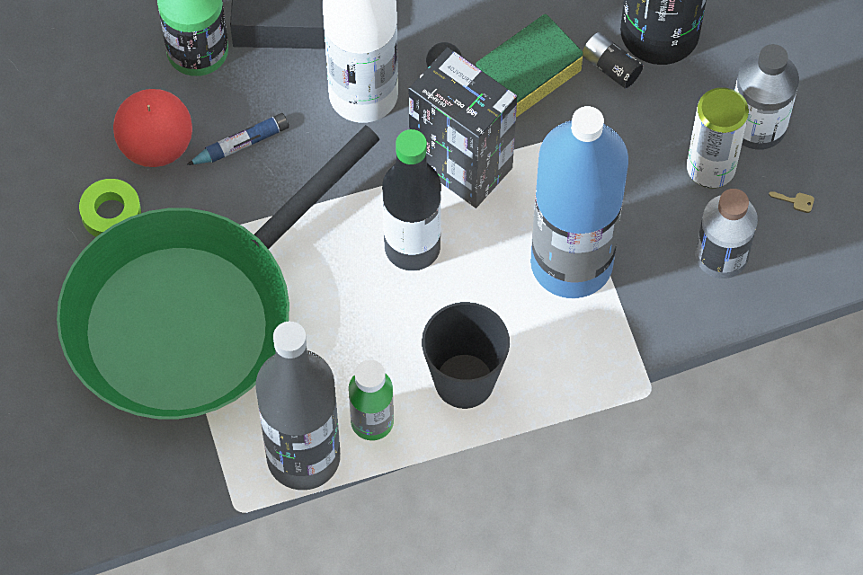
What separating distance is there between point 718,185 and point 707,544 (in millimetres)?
664

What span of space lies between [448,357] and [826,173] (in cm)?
46.3

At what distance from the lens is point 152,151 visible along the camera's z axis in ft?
9.196

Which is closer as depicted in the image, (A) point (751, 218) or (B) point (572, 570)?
(A) point (751, 218)

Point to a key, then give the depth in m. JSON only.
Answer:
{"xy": [797, 200], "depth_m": 2.838}

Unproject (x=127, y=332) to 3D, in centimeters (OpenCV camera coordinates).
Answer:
(-31.8, 4.7, 277.1)

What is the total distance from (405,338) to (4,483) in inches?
17.32

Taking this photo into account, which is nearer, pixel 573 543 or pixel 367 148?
pixel 367 148

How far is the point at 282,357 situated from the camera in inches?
96.76

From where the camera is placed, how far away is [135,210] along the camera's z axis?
9.236ft

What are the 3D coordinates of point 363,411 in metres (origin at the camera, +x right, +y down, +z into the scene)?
(-0.068, 0.124, 2.655)

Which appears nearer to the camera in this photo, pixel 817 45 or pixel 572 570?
pixel 817 45

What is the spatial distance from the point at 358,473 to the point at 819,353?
0.948 meters

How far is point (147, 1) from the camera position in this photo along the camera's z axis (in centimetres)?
294.6

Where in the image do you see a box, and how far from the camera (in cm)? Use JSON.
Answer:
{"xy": [464, 125], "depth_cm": 269.7}

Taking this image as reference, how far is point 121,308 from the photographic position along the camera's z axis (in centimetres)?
278.3

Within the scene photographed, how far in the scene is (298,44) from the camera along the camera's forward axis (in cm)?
291.2

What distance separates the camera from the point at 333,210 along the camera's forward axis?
9.306 ft

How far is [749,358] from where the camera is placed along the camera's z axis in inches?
135.81
